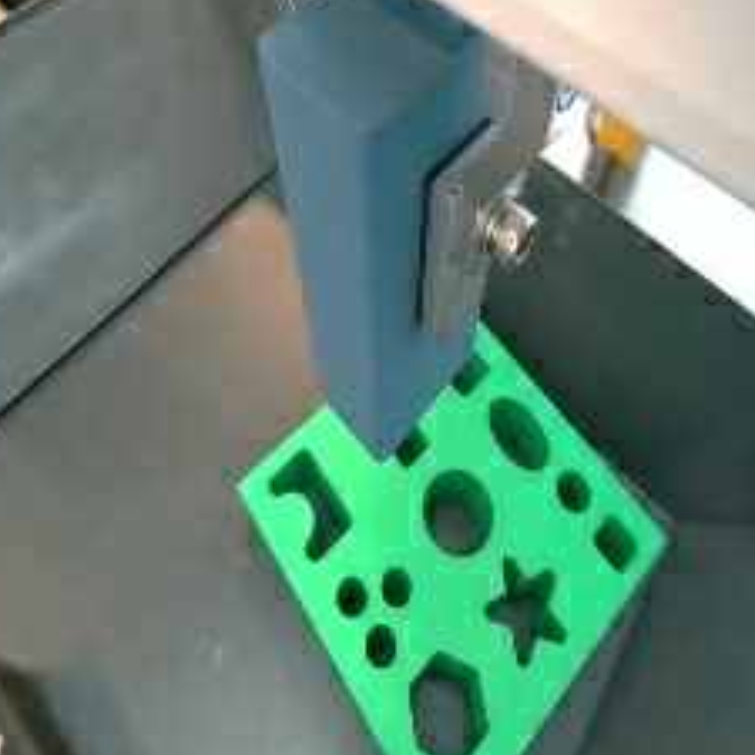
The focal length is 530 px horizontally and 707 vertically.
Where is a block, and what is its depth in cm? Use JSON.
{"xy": [458, 585], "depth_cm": 36.9}
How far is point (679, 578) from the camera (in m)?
0.409
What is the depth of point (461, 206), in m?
0.120
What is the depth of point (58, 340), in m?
0.492
